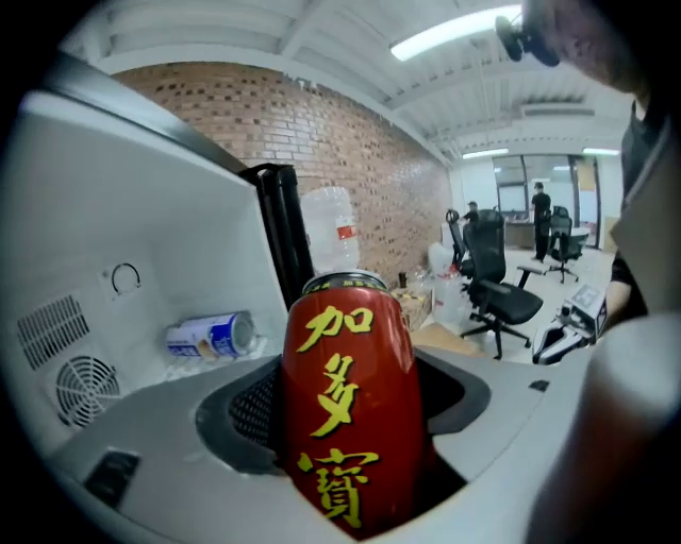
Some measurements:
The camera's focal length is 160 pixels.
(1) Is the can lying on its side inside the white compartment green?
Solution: No, the can lying on its side there is blue and white.
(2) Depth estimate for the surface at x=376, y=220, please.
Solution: 1.62 m
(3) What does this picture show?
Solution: A wide-angle wrist camera view shows a red drink can held in front of a small open white fridge with another can lying inside, in an office with a brick wall, black chairs and a few people.
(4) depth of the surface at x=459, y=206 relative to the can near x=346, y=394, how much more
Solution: 4.09 m
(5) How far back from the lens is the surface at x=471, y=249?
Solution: 1.10 m
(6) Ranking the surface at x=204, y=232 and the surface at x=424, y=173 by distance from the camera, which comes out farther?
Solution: The surface at x=424, y=173
